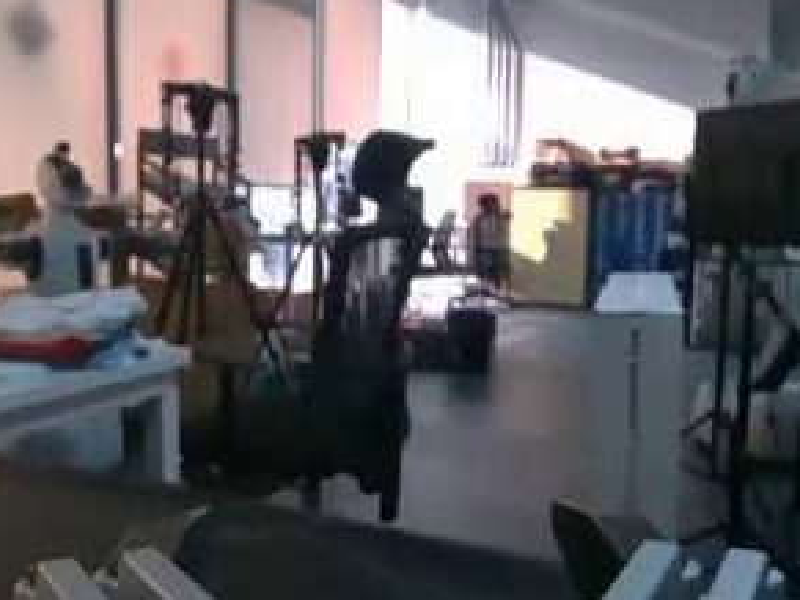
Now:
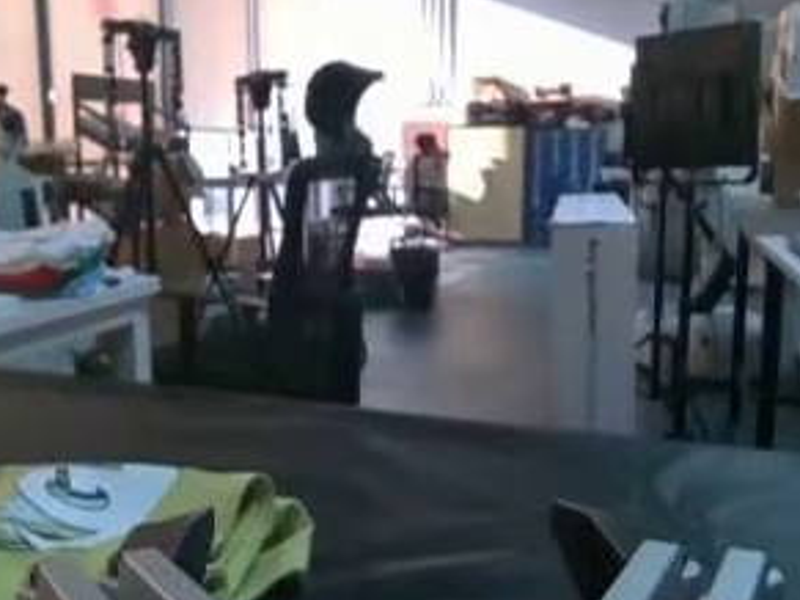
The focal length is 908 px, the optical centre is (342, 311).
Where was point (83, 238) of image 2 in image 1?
[113, 308]
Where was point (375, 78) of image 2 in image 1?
[426, 146]
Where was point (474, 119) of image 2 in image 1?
[537, 181]
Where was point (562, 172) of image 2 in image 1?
[627, 235]
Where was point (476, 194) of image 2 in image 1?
[538, 255]
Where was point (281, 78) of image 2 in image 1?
[339, 140]
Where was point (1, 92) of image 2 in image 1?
[63, 149]
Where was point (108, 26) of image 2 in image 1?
[168, 88]
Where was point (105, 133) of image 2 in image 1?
[164, 189]
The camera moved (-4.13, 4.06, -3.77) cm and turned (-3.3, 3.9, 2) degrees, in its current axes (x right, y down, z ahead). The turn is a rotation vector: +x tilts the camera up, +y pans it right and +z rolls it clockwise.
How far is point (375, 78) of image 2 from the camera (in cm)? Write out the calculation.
Match in image 1: (426, 146)
Lens distortion: small
With the camera's turn undone = (426, 146) rotated by (3.3, -3.9, -2) degrees = (358, 90)
Shift in x = 358 - 375 = -17 px
Pixels from centre = 358 - 342 = 16 px
Depth = (focal length × move right - pixels from centre × move ahead) / shift = (908 × (-4.13) - 16 × (-3.77)) / (-17) = (-3750.04 - (-60.32)) / (-17) = -3689.72 / (-17) = 217.0 cm
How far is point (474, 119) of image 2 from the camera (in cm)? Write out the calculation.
Match in image 1: (537, 181)
Lens distortion: small
With the camera's turn undone = (537, 181) rotated by (3.3, -3.9, -2) degrees = (469, 123)
Shift in x = 469 - 474 = -5 px, too small to triangulate
Depth ≈ 722.9 cm
